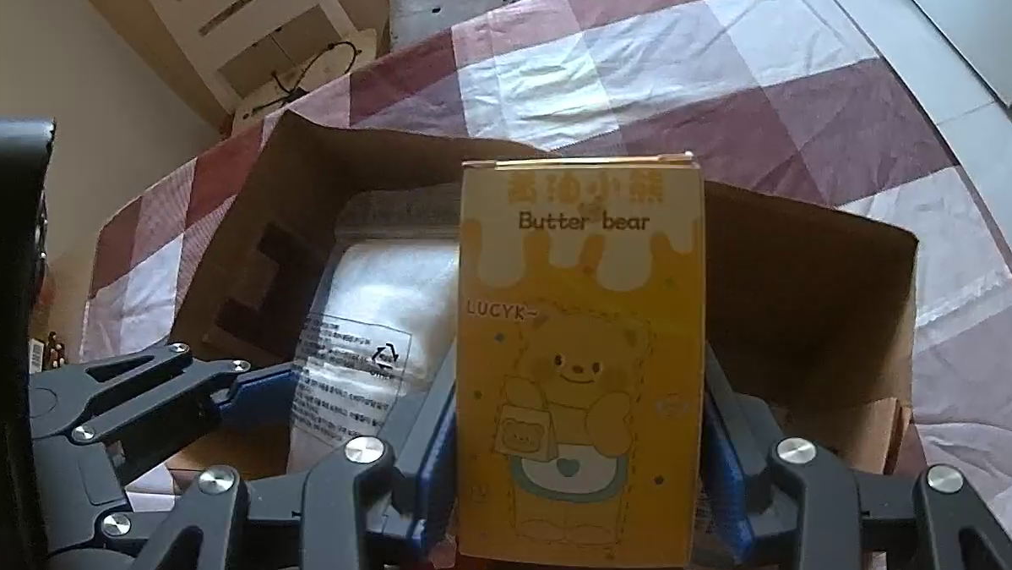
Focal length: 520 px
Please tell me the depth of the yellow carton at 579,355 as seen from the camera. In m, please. 0.091 m
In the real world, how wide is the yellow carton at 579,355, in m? 0.046 m
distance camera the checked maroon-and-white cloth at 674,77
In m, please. 0.363 m
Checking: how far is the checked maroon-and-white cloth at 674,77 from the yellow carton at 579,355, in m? 0.307 m
